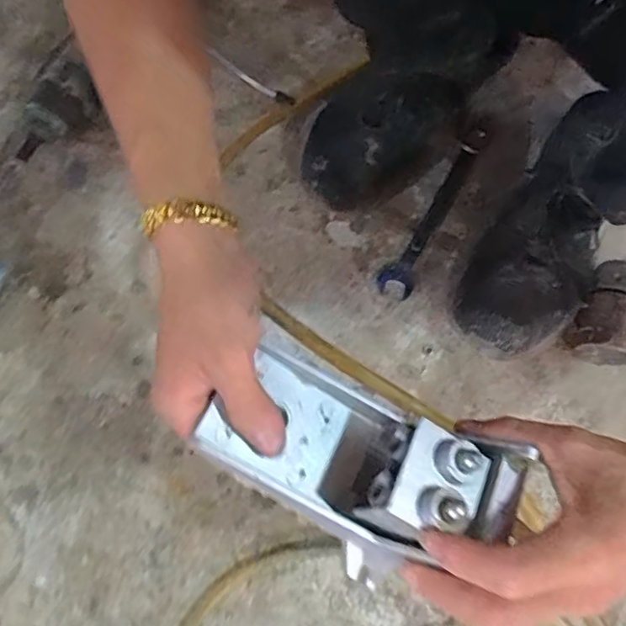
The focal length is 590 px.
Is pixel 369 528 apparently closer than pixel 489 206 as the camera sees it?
Yes

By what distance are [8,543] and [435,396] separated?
35.8 cm

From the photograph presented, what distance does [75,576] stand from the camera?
453 millimetres

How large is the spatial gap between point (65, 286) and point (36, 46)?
0.246 m

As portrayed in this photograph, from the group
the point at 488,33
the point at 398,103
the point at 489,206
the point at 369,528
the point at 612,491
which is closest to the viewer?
the point at 612,491

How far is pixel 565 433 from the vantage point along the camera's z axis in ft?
0.927

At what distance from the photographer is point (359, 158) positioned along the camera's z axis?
0.506m

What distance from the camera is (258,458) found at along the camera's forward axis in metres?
0.301

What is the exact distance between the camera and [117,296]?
0.512 meters

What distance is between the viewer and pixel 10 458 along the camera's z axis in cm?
47.2

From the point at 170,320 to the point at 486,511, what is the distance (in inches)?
7.01

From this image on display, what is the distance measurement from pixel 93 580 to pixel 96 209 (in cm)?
31.0

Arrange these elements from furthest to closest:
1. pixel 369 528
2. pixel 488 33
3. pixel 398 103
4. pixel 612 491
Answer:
pixel 398 103 → pixel 488 33 → pixel 369 528 → pixel 612 491

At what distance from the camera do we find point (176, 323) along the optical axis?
29.3 cm

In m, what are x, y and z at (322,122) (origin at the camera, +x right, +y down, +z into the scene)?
(0.009, -0.168, 0.519)

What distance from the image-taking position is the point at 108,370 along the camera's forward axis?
1.622ft

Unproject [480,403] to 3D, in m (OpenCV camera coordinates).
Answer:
(0.141, 0.076, 0.497)

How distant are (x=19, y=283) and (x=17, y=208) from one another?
0.069 metres

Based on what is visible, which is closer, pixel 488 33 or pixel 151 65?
pixel 151 65

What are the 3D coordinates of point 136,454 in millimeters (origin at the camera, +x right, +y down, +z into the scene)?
(-143, 115, 477)

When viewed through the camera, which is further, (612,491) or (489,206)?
(489,206)

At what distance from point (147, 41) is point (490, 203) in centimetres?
35.7

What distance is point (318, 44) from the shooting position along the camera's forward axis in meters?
0.588
